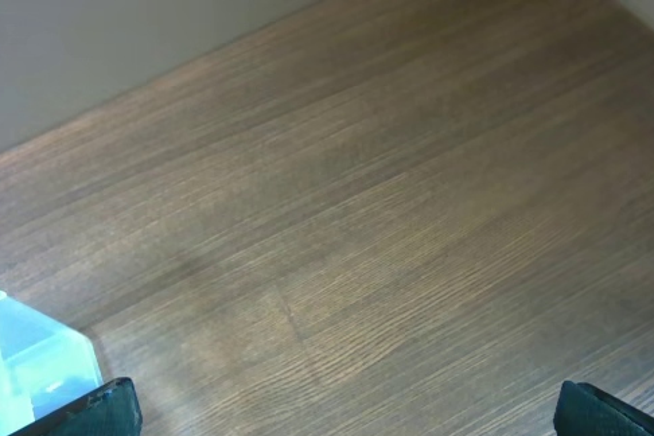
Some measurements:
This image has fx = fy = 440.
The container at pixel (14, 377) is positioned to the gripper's left.
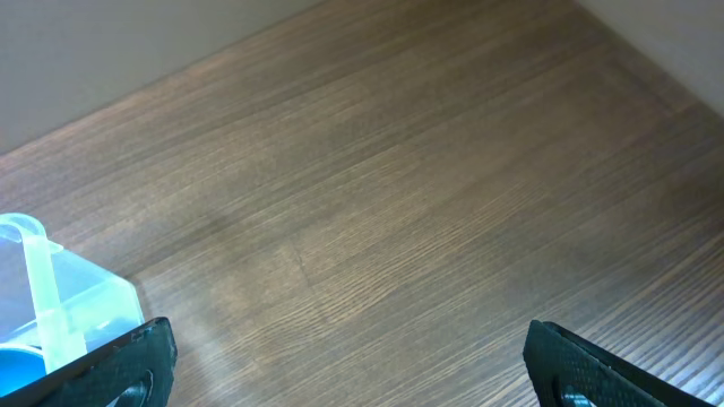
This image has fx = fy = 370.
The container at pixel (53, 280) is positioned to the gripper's left.
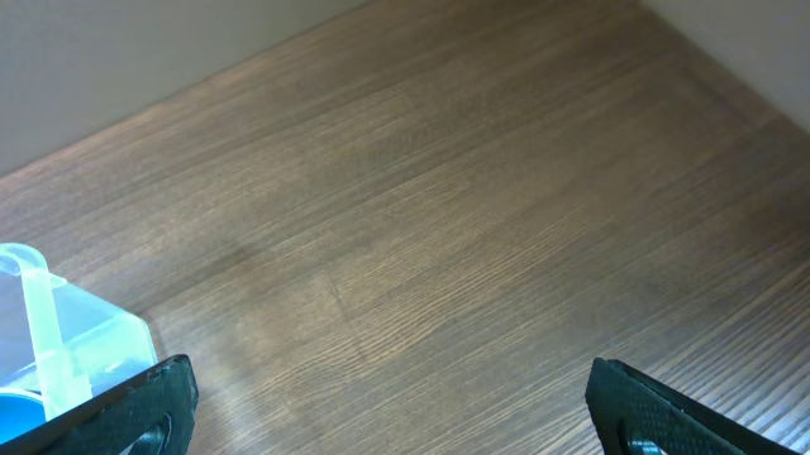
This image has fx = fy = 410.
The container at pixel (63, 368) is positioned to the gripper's left.
